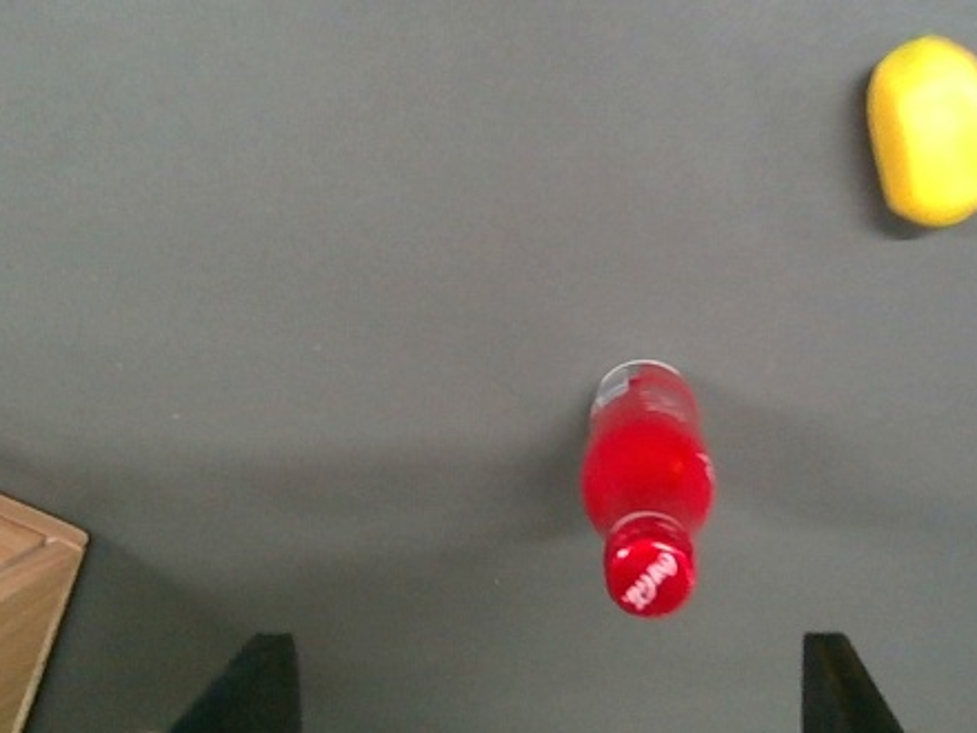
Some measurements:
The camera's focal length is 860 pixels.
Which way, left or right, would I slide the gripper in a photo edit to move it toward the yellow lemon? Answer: Right.
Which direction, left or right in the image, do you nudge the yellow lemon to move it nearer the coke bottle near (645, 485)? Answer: Left.
